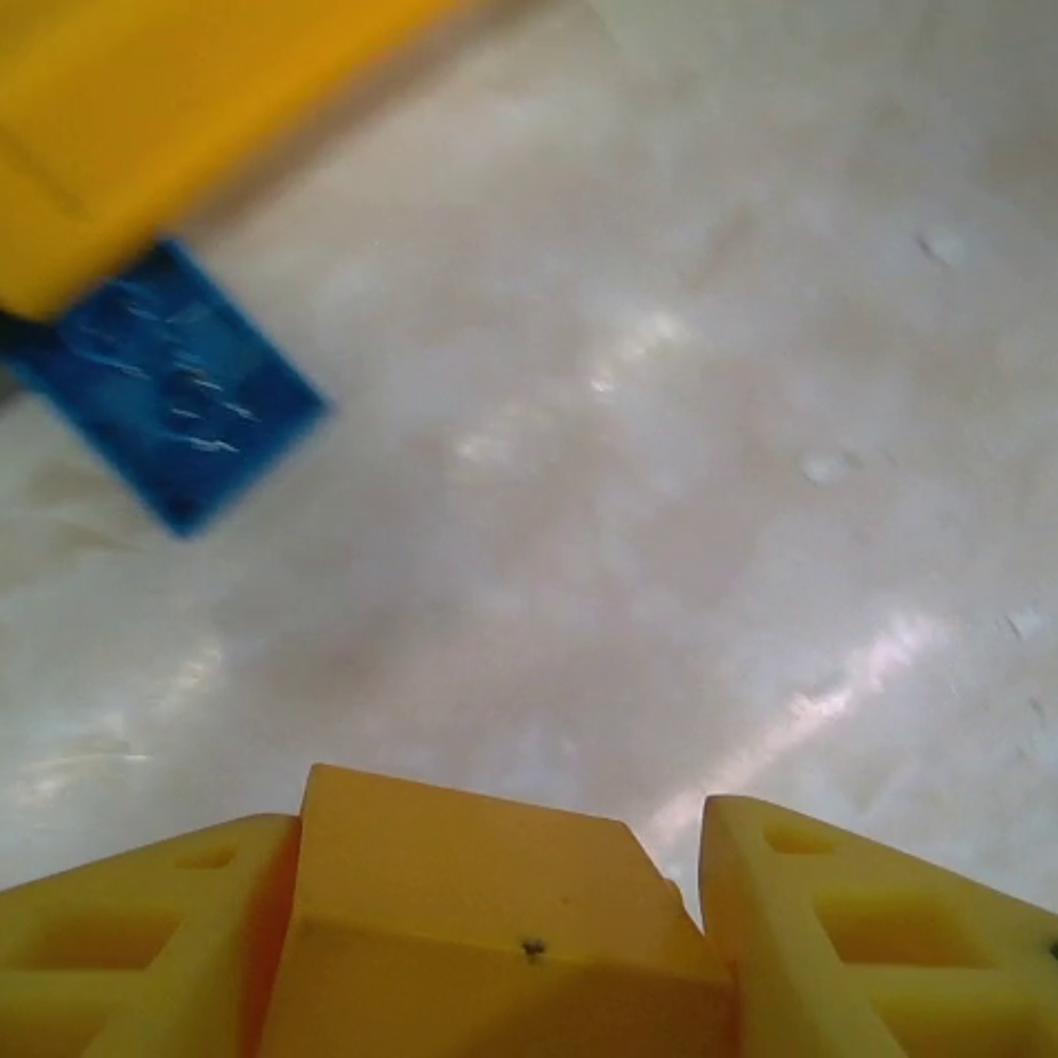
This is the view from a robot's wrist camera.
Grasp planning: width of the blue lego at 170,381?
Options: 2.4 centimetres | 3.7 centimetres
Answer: 3.7 centimetres
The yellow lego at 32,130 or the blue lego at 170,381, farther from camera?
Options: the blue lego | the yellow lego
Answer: the blue lego
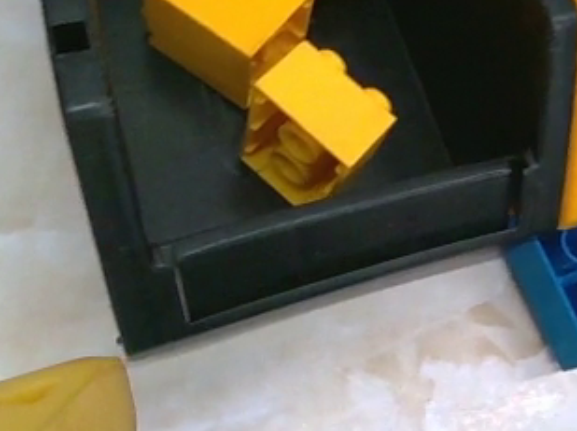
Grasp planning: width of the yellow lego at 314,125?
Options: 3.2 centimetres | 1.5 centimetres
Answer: 3.2 centimetres
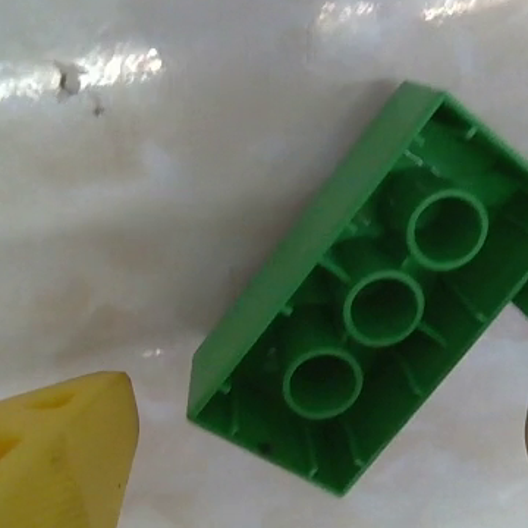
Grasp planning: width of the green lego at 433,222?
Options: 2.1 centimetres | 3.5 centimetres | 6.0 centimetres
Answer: 3.5 centimetres
